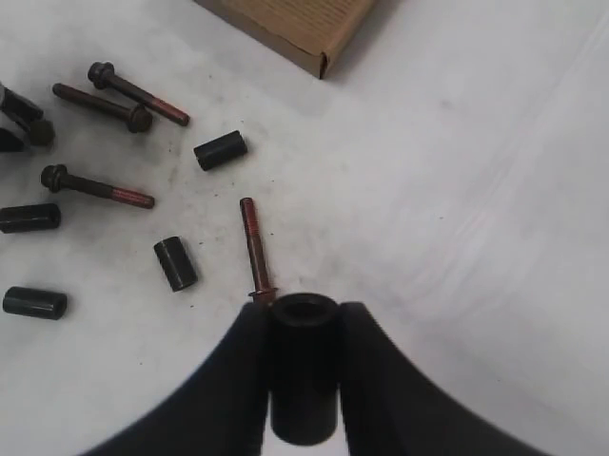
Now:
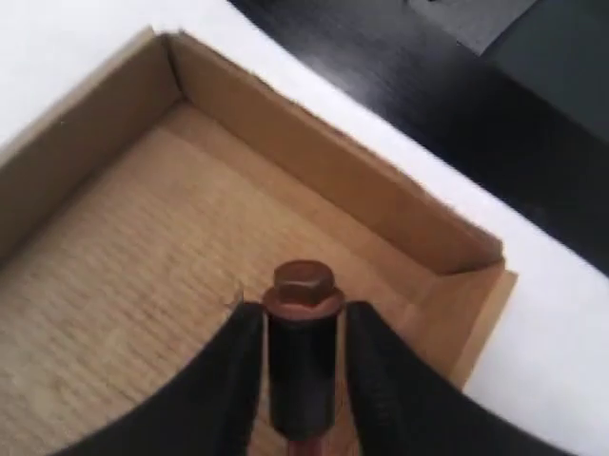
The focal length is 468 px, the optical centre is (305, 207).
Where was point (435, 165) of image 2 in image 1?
out of view
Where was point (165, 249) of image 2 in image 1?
out of view
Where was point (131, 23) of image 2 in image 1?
out of view
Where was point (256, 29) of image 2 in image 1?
out of view
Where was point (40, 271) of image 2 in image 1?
out of view
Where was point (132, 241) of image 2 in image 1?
out of view
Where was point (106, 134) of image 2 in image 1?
out of view
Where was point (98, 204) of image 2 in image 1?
out of view
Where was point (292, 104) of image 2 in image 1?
out of view
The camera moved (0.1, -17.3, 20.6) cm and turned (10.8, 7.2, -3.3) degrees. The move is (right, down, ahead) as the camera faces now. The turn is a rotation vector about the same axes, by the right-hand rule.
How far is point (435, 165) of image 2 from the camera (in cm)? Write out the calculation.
In image 1: out of view, so can't triangulate
Estimated depth ≈ 21.3 cm
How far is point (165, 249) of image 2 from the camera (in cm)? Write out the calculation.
In image 1: out of view, so can't triangulate
Estimated depth ≈ 18.1 cm
